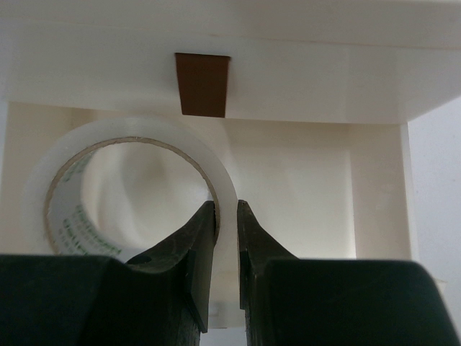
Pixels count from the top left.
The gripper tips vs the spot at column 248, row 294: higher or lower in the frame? Higher
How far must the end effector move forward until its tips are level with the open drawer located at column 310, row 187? 5.7 centimetres
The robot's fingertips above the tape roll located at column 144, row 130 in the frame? No
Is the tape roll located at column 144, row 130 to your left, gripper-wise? Yes
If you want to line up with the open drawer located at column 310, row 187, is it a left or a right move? Right
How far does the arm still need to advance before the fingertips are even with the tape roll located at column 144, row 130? 0.9 centimetres
